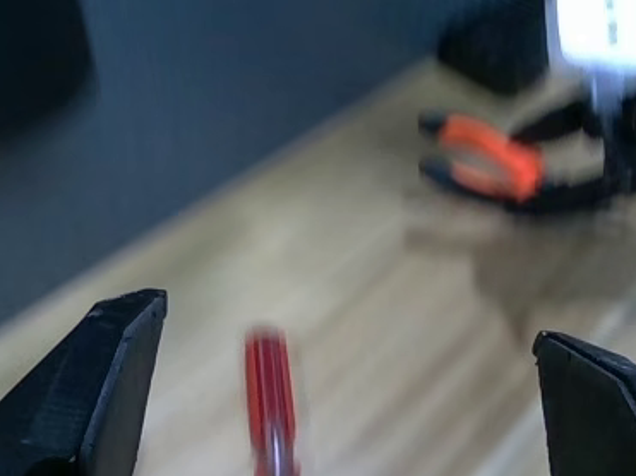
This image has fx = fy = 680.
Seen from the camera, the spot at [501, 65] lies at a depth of 0.548 metres.
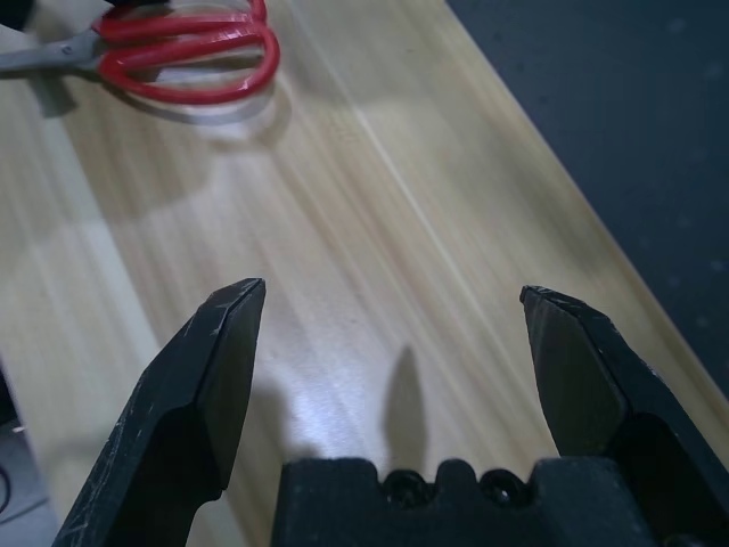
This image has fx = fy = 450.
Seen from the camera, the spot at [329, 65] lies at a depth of 0.258 metres.
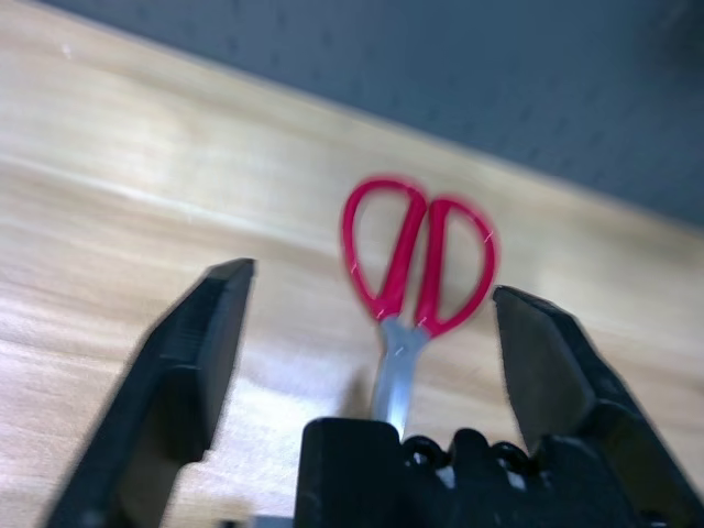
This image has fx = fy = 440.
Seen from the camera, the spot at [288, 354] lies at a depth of 0.182 metres.
